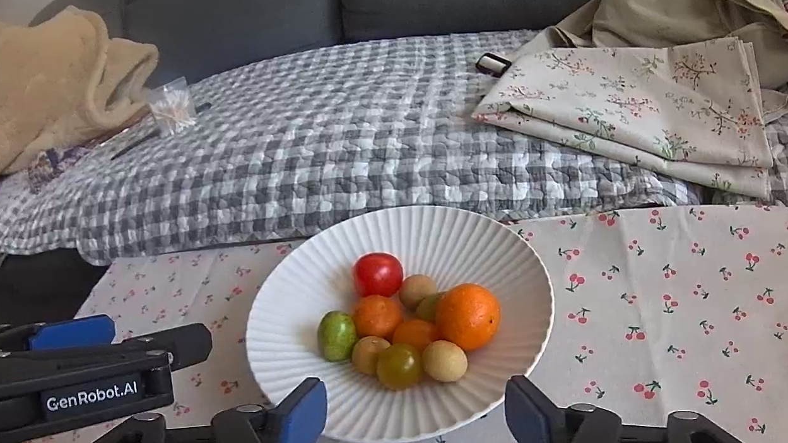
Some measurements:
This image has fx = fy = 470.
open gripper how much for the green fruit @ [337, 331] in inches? Around 1.1in, I'd say.
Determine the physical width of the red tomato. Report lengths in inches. About 1.5in.
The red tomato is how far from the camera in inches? It's roughly 13.8in from the lens.
